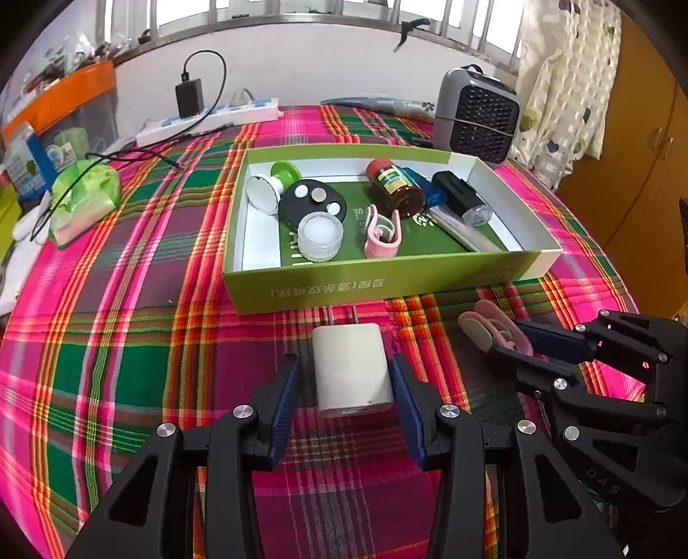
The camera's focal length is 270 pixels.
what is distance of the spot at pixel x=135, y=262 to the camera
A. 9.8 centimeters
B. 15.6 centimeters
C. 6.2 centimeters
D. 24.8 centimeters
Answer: B. 15.6 centimeters
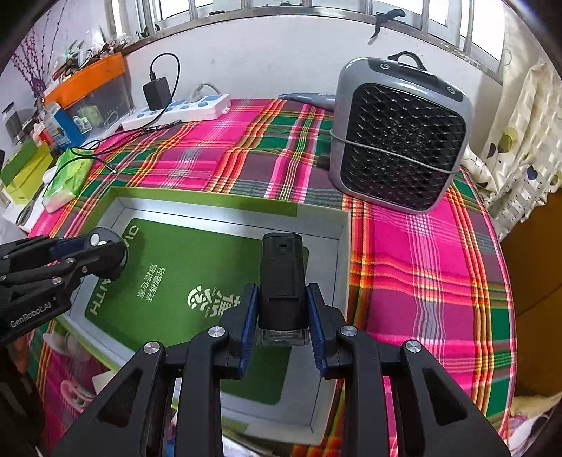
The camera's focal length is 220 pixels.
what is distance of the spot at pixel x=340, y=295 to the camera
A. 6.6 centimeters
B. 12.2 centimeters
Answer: B. 12.2 centimeters
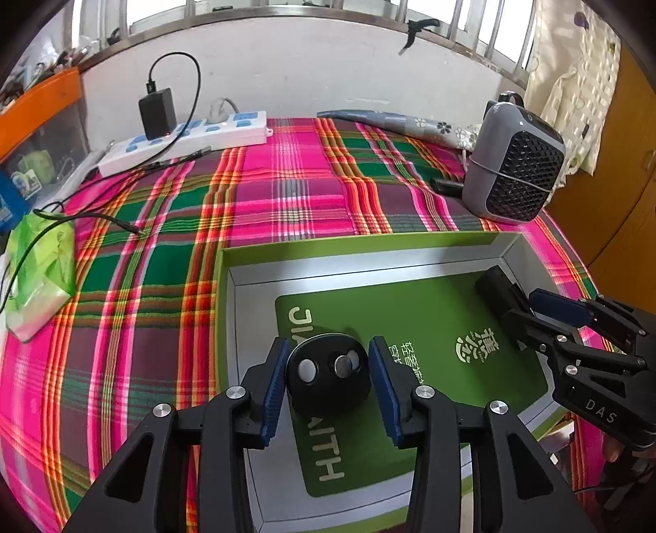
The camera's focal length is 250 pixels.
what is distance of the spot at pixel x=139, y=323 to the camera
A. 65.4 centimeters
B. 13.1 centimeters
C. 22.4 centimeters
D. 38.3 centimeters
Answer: B. 13.1 centimeters
